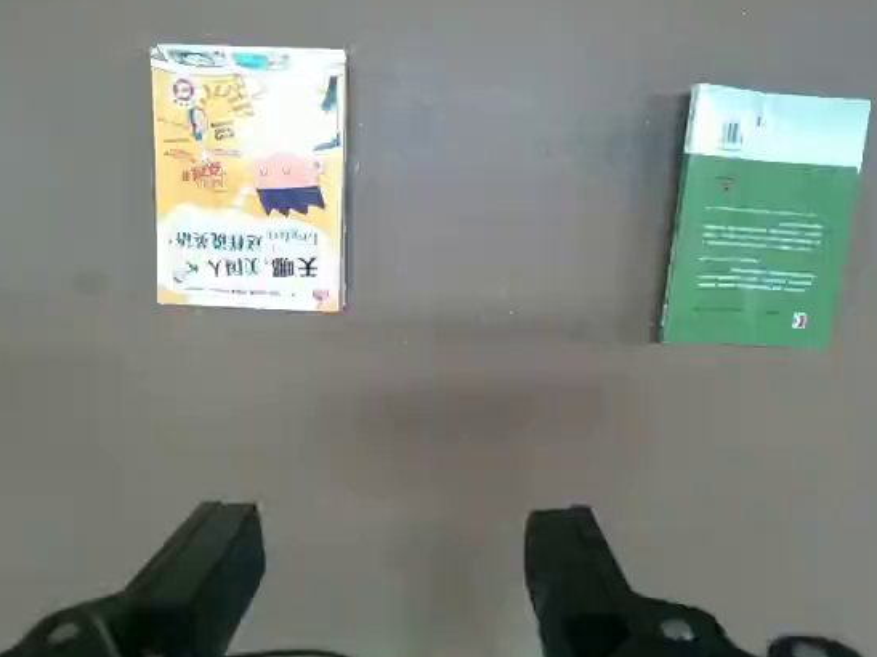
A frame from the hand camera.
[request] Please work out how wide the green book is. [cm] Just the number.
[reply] 16.9
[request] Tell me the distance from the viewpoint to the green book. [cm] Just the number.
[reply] 58.0
